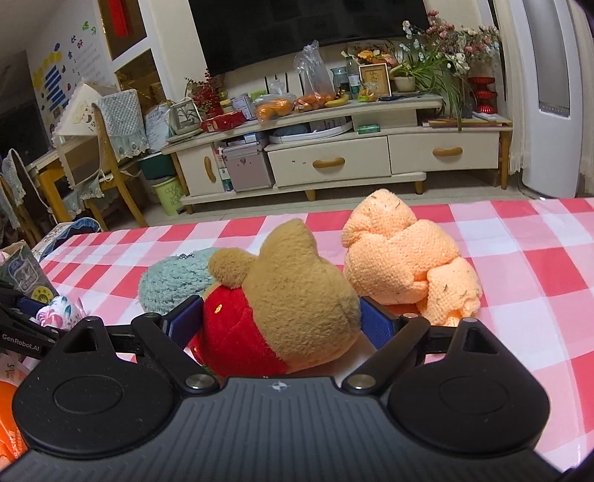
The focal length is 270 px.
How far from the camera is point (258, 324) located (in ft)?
0.357

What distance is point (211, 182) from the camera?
1.392 meters

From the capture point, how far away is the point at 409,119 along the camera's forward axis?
3.304 ft

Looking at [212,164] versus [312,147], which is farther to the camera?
[212,164]

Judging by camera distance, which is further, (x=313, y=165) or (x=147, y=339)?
(x=313, y=165)

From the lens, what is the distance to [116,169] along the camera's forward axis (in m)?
1.328

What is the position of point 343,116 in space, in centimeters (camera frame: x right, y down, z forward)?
(24.5, -47.5, 104.0)

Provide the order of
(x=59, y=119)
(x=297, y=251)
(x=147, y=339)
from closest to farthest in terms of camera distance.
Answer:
(x=147, y=339) < (x=297, y=251) < (x=59, y=119)

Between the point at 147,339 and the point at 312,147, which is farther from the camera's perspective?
the point at 312,147

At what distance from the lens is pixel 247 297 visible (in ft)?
0.383

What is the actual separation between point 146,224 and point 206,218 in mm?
441

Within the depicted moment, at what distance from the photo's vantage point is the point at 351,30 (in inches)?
39.72

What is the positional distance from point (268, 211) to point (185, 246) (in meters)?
0.973

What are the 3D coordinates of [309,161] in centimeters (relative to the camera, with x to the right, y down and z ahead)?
(11.4, -31.0, 117.3)

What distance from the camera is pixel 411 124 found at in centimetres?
101.5

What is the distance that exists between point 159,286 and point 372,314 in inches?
5.89

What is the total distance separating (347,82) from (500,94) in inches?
30.83

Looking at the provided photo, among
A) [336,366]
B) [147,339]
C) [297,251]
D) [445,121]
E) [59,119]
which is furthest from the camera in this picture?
[59,119]

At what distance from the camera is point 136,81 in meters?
1.484

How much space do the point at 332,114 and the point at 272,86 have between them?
387 mm

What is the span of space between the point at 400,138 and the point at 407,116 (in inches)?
4.29

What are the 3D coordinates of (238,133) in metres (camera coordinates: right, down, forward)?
(-0.195, -0.445, 1.176)

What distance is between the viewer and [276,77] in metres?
1.265
